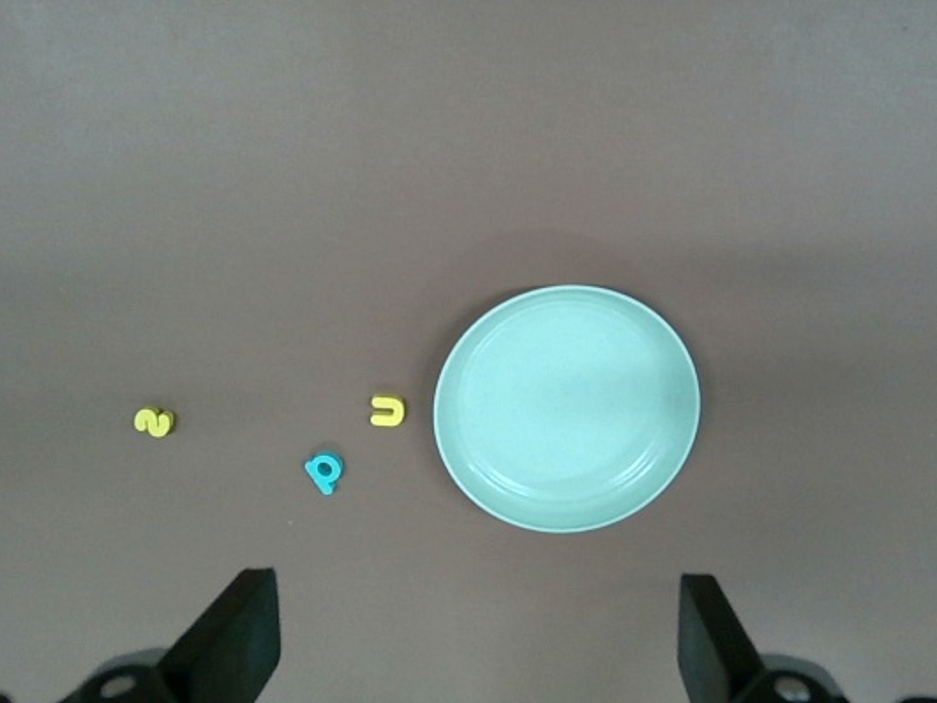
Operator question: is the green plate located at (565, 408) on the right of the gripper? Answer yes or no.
Yes

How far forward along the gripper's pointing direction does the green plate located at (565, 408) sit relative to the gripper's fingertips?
36.2cm

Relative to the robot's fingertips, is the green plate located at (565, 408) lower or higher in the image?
Higher

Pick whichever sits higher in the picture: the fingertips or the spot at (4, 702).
The fingertips

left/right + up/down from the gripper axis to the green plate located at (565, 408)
4.2cm right and 3.5cm down

